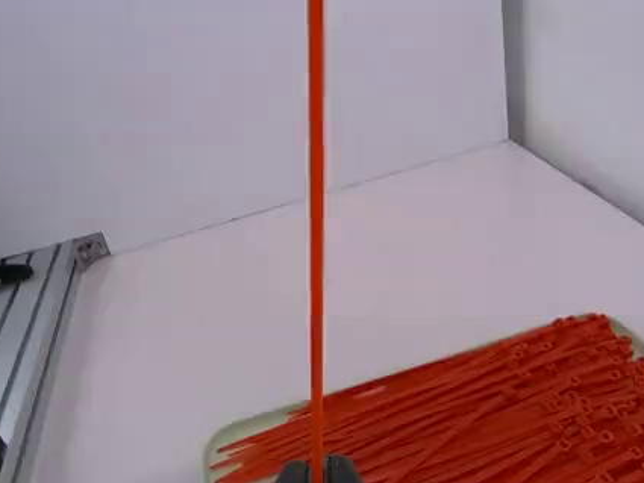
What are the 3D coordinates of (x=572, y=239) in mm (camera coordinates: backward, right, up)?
(-650, 273, 1)

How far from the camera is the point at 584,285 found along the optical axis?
579mm

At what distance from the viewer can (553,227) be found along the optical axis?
2.224ft

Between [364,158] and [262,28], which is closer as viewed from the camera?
[262,28]

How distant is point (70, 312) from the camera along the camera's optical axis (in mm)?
717

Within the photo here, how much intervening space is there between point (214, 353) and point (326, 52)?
420 millimetres

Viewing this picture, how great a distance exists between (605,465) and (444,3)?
613 mm

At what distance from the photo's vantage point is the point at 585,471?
0.390m

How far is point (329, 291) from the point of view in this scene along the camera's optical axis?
650 millimetres

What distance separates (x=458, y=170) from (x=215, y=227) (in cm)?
35.2

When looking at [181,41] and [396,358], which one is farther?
[181,41]

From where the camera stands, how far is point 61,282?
73.3 centimetres

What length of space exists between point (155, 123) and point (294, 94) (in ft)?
0.606

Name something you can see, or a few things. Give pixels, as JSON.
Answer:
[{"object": "strap", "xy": [317, 205]}]

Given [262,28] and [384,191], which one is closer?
[262,28]

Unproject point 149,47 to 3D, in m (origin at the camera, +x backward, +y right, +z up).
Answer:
(-0.732, -0.210, 0.235)

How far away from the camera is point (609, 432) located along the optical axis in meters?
0.407

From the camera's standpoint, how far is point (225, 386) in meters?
0.549
